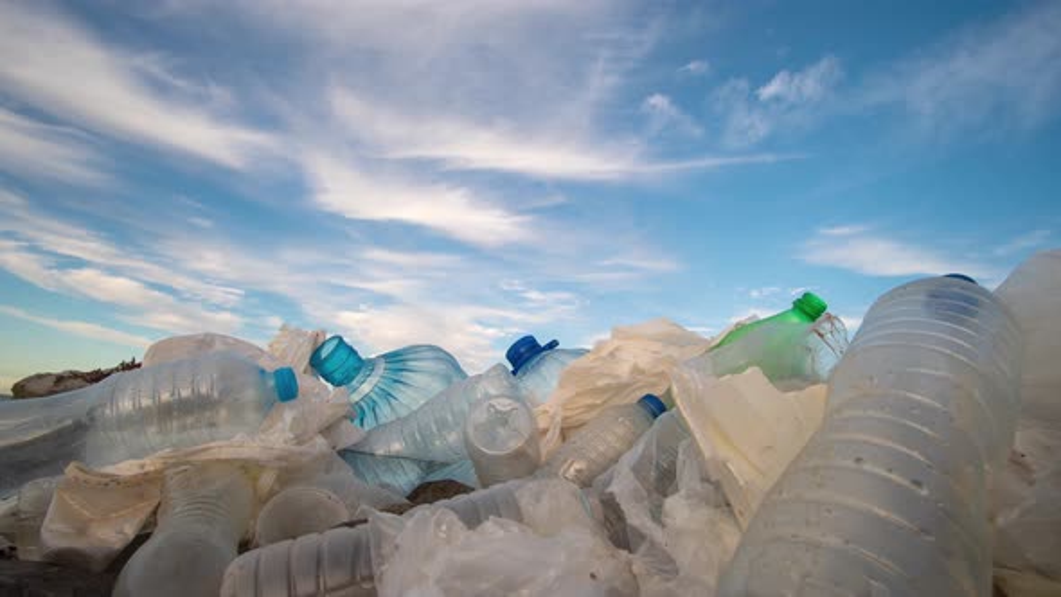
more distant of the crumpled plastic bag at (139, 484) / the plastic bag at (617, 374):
The plastic bag
